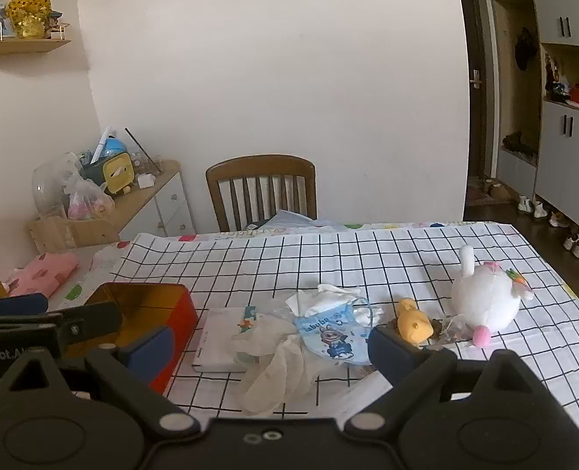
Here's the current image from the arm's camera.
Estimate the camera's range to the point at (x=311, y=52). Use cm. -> 112.2
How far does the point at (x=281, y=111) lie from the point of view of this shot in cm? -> 123.7
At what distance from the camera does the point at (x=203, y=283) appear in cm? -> 58.4
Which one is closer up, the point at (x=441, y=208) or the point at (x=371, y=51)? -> point at (x=371, y=51)
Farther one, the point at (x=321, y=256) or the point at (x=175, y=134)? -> point at (x=175, y=134)
